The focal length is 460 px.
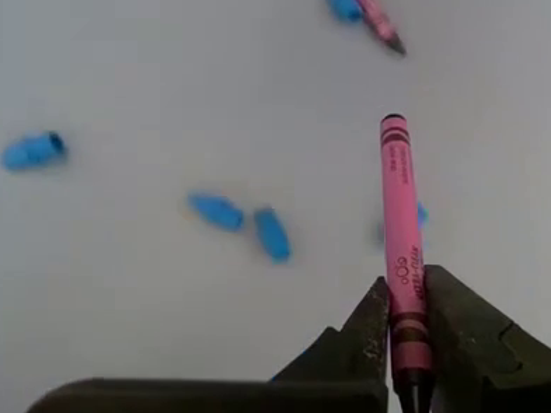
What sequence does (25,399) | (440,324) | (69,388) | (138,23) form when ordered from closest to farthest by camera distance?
(69,388), (440,324), (25,399), (138,23)

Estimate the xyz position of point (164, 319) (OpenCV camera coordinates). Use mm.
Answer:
(-45, 48, 199)

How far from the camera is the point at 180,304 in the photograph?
0.200 m

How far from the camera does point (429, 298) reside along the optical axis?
82mm

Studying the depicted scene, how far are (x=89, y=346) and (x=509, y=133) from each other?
0.729ft

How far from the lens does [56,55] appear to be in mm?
218

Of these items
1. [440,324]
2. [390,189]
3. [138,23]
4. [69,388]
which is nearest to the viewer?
[69,388]

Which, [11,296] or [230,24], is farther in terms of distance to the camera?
[230,24]

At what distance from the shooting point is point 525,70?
233 millimetres

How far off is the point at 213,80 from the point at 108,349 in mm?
126

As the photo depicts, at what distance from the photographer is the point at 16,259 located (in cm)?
20.0

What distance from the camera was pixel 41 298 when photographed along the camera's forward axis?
0.198 metres

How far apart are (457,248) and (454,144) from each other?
0.053 metres

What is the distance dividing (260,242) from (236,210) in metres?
0.018

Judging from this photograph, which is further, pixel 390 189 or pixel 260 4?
pixel 260 4

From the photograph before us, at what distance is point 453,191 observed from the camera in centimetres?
21.7

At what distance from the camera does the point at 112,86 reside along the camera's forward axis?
21.7 centimetres

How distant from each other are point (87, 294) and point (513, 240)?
0.198 meters

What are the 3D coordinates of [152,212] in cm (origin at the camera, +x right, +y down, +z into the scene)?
(-5.2, 0.2, 20.7)

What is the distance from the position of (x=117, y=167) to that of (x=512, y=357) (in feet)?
0.609

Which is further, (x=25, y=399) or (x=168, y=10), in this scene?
(x=168, y=10)

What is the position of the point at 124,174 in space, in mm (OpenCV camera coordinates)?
(-65, -14, 209)

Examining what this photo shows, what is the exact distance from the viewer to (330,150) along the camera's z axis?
0.712ft
